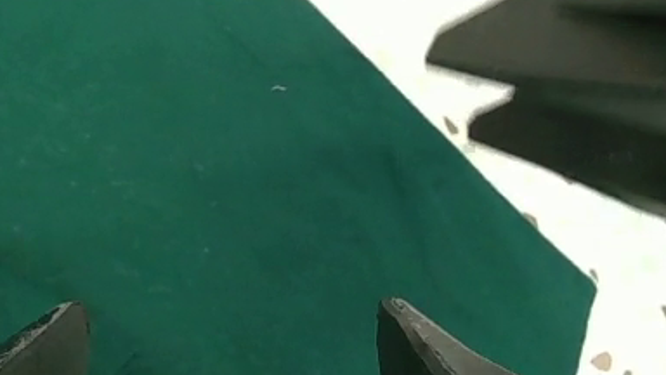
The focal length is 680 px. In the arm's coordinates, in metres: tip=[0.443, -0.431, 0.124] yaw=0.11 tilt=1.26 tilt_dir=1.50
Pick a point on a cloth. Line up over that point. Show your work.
Cloth: pixel (11, 87)
Spot straight below the gripper: (98, 367)
Error right in the image ≈ -0.042 m
Error up in the image ≈ 0.094 m
Image right, in the arm's axes = (cos(yaw), sin(yaw)) = (cos(0.11), sin(0.11)) = (0.994, 0.110)
Image up, in the arm's axes = (-sin(yaw), cos(yaw)) = (-0.110, 0.994)
Move = error right × image right + error up × image up = -0.042 × (0.994, 0.110) + 0.094 × (-0.110, 0.994) = (-0.052, 0.089) m
Goal = tip + move = (0.443, -0.431) + (-0.052, 0.089) = (0.391, -0.342) m
Length of the move = √((-0.052)² + 0.089²) = 0.103 m
Lined up before moving (within 0.02 m)? 0.103 ≥ 0.02, so no
